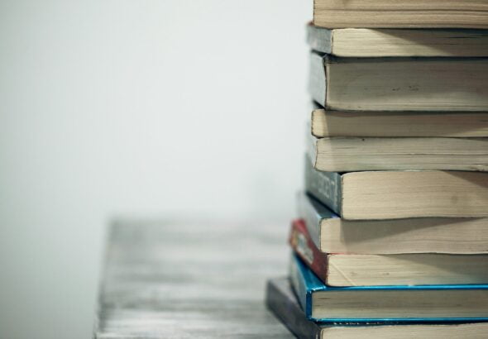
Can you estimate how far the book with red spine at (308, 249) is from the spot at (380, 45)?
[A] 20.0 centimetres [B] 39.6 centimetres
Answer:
A
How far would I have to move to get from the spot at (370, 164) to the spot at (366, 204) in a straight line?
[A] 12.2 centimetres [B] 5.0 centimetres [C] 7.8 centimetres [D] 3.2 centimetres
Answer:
D
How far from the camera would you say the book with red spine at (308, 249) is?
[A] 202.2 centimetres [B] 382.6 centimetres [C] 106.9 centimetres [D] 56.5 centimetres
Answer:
C
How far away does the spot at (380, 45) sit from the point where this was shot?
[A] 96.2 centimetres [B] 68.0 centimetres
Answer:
A
